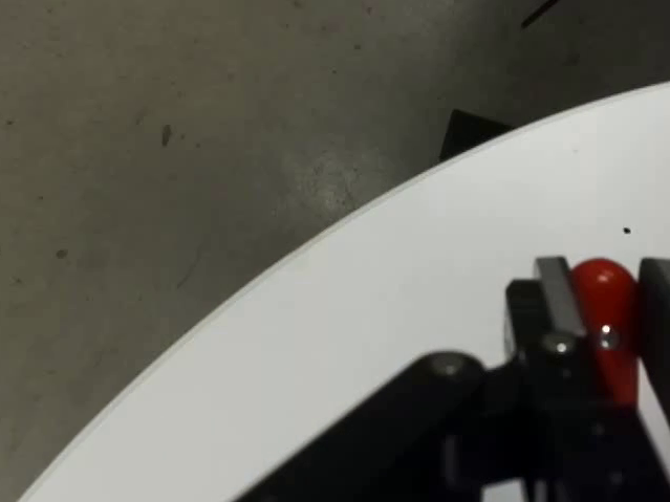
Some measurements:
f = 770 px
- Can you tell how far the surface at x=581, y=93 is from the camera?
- 108 centimetres
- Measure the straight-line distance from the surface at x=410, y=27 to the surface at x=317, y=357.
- 91 centimetres
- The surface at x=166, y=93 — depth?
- 111 centimetres
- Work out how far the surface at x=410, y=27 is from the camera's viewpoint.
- 111 centimetres
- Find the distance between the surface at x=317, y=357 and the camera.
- 29 centimetres
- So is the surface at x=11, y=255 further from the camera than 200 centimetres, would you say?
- no
